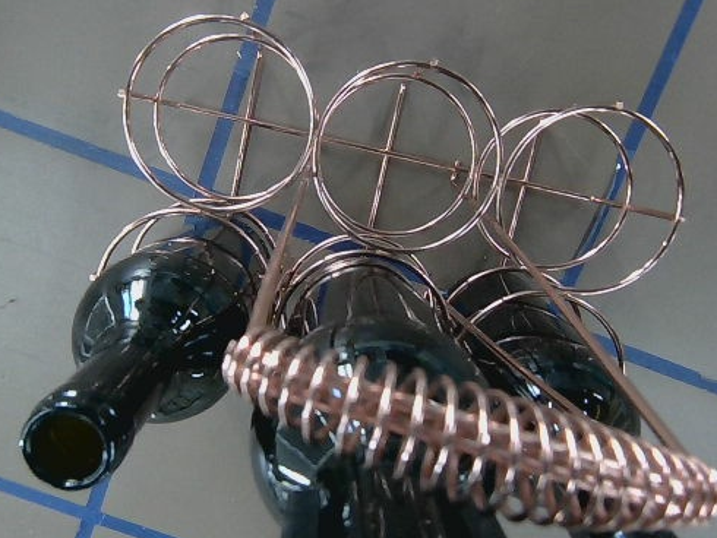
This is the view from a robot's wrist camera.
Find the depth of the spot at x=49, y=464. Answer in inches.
7.2 inches.

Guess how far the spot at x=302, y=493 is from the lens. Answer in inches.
5.8 inches.

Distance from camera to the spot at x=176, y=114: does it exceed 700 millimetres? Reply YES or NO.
NO.

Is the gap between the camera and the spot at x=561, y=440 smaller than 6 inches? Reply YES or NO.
YES.

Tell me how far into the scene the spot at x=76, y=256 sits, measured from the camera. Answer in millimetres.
425 millimetres.

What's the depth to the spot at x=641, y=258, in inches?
17.0 inches.

